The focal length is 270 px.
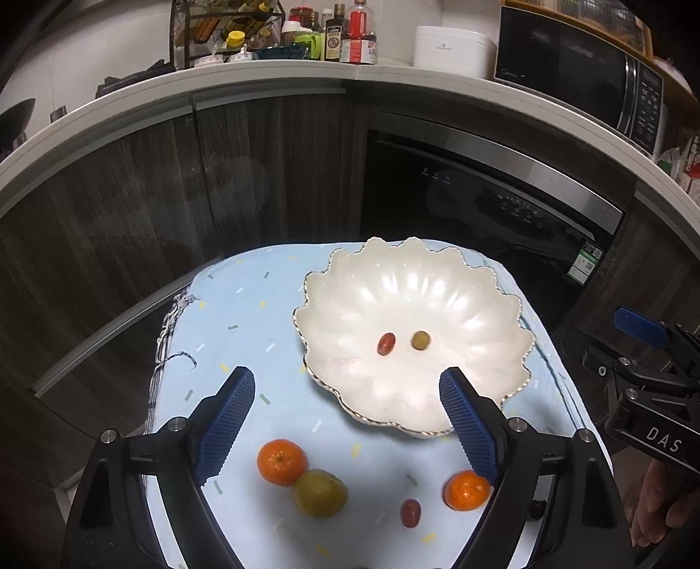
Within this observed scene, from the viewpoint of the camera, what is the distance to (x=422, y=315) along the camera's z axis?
36.6 cm

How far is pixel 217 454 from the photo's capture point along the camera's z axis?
7.0 cm

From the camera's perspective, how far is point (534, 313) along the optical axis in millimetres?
368

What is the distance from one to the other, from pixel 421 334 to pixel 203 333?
289 mm

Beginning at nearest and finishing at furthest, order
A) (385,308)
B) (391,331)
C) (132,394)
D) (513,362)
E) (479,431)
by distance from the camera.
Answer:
1. (479,431)
2. (513,362)
3. (391,331)
4. (385,308)
5. (132,394)

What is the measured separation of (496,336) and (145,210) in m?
0.579

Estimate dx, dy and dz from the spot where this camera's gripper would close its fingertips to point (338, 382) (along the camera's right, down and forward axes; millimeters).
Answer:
(-5, 51, 138)

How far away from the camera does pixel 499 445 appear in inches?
2.39

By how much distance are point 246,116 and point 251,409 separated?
0.478 meters

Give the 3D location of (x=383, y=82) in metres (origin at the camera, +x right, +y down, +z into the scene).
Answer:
(0.086, -0.480, 0.449)

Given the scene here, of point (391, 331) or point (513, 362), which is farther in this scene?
point (391, 331)

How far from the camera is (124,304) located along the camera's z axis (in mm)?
395

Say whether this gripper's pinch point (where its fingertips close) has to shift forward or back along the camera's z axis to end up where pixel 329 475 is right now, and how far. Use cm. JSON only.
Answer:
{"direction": "forward", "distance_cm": 6.3}

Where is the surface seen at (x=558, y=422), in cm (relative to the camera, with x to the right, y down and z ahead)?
(27.9, 16.0, 23.9)

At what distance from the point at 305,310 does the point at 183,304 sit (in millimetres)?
208

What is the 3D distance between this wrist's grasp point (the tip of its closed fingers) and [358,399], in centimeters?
14.4

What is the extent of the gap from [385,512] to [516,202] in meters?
0.530

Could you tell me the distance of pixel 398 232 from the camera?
26.82 inches

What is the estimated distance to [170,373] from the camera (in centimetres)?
27.8

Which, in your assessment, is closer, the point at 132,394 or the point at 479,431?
the point at 479,431

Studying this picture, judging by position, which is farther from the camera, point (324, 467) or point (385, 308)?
point (385, 308)

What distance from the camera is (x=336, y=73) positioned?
1.390 feet

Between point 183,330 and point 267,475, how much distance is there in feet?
0.769

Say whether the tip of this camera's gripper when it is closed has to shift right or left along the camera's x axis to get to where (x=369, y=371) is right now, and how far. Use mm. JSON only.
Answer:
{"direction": "right", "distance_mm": 30}

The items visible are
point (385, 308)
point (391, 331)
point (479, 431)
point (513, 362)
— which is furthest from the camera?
point (385, 308)

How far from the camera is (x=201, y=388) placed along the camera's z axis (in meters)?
0.274

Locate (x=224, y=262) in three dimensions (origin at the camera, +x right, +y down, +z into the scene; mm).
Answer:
(-213, -66, 442)
